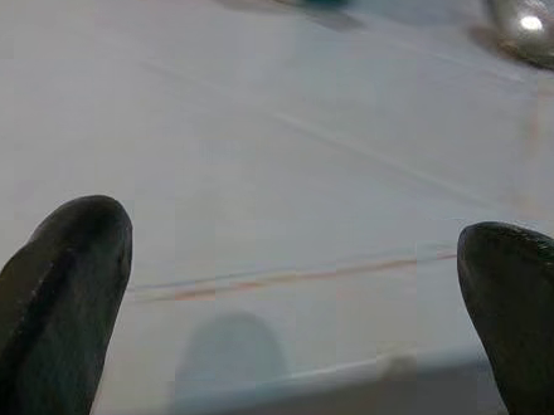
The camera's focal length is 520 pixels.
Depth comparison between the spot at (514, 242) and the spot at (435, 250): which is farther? The spot at (435, 250).
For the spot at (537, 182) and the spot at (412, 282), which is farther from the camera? The spot at (537, 182).
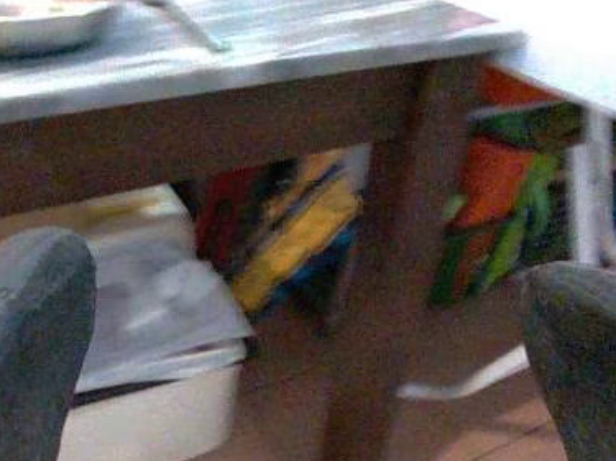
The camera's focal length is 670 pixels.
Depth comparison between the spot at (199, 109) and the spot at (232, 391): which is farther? The spot at (232, 391).
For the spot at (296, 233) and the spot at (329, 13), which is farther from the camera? The spot at (296, 233).
